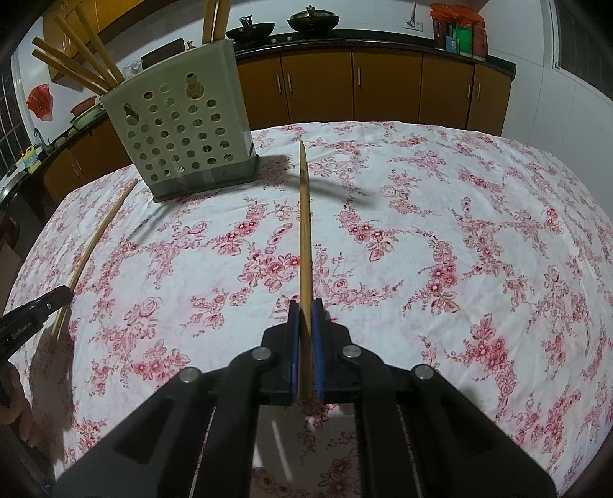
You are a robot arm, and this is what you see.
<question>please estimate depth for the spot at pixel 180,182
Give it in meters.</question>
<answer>The spot at pixel 180,182 sits 0.220 metres from the camera.</answer>
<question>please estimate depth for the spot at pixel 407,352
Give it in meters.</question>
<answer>The spot at pixel 407,352 sits 0.110 metres from the camera.</answer>
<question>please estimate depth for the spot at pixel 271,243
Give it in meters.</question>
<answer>The spot at pixel 271,243 sits 0.170 metres from the camera.</answer>
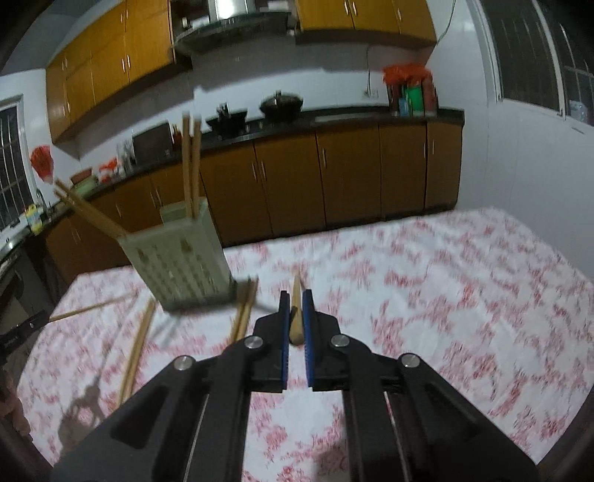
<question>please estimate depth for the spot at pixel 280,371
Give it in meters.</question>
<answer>The spot at pixel 280,371 sits 0.066 metres from the camera.</answer>
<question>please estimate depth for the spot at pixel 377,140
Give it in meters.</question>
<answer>The spot at pixel 377,140 sits 1.303 metres from the camera.</answer>
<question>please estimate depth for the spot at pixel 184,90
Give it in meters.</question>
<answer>The spot at pixel 184,90 sits 1.465 metres from the camera.</answer>
